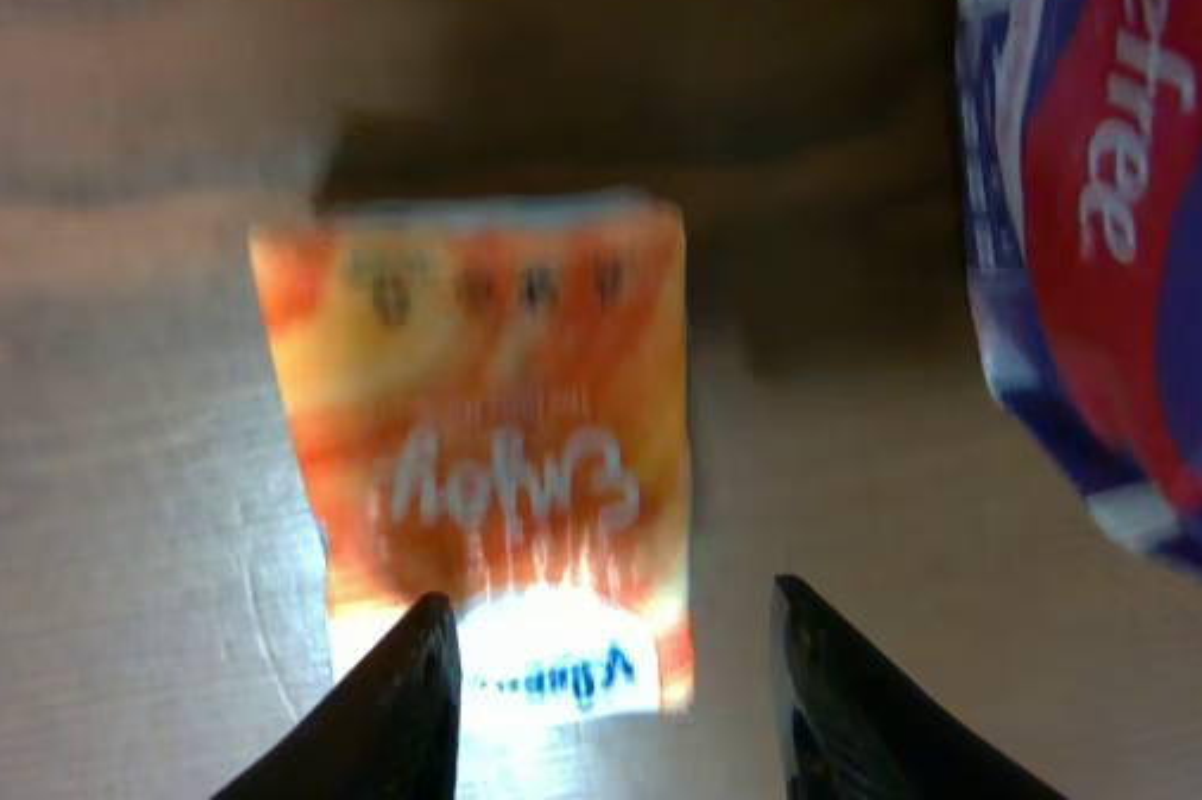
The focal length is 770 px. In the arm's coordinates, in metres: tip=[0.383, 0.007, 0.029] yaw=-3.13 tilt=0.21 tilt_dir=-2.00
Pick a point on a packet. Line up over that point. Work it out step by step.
Packet: at (476, 321)
Going straight down, the gripper lands at: (587, 616)
Gap right in the image ~ -0.014 m
Gap up in the image ~ 0.040 m
Image right, in the arm's axes = (cos(yaw), sin(yaw)) = (cos(-3.13), sin(-3.13)) = (-1.000, -0.012)
Image up, in the arm's axes = (-sin(yaw), cos(yaw)) = (0.012, -1.000)
Move = gap right * image right + gap up * image up = -0.014 * (-1.000, -0.012) + 0.040 * (0.012, -1.000) = (0.014, -0.040) m
New position = tip + move = (0.383, 0.007) + (0.014, -0.040) = (0.397, -0.033) m
Distance to move = sqrt(0.014**2 + (-0.040)**2) = 0.042 m
Lined up already (within 0.02 m)? 0.042 >= 0.02, so no
